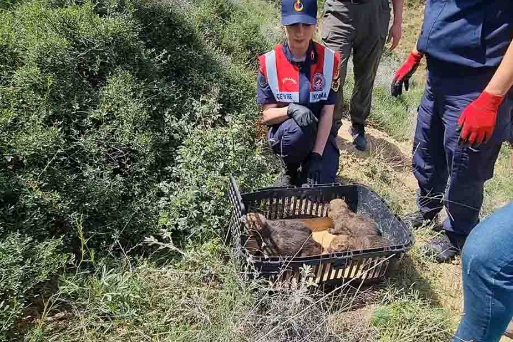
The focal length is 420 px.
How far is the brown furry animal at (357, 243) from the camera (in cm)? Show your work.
Opposite edges: (327, 247), (387, 240)
True span ≈ 35.9 cm
Span in pixels = √((387 - 327)² + (247 - 240)²) = 60 px
Distance = focal length × true span / span in pixels = 420 × 35.9 / 60 = 251.3 cm
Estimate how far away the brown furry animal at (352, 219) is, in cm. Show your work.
Opposite edges: (331, 230), (380, 230)
True span ≈ 31.1 cm
Span in pixels = 380 - 331 = 49 px
Distance = focal length × true span / span in pixels = 420 × 31.1 / 49 = 266.6 cm
